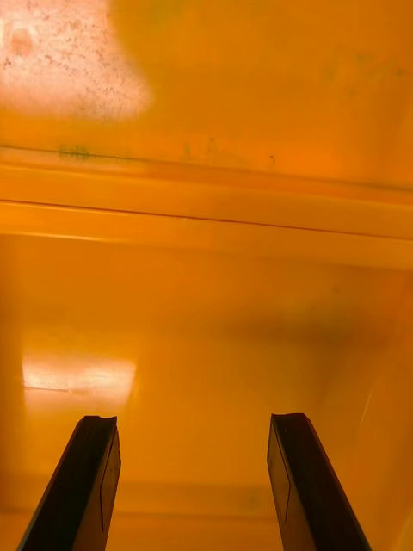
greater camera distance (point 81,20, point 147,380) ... point 147,380
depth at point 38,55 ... 18.4 cm
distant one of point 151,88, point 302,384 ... point 302,384
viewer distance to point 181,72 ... 18.9 cm
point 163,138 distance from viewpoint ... 20.0 cm
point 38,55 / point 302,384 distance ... 27.9 cm
